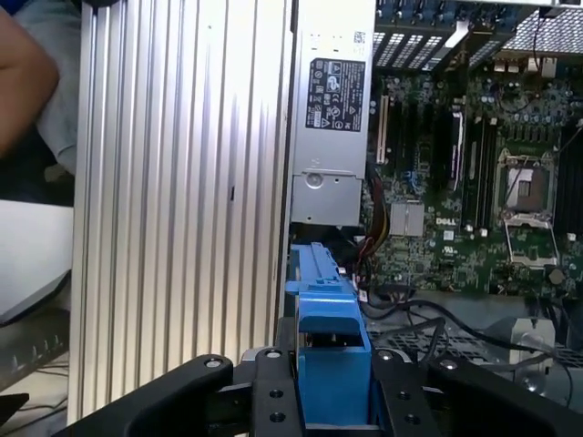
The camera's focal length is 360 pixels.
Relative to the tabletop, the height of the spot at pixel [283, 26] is 0.0 cm.
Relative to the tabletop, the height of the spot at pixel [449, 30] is 12.7 cm.
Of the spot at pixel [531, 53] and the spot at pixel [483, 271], the spot at pixel [483, 271] is lower.
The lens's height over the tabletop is 49.4 cm.
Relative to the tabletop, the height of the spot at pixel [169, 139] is 0.0 cm.
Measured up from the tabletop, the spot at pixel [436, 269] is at 2.2 cm.
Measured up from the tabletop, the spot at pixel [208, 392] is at 40.3 cm.
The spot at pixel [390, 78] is 2.4 cm above the tabletop.
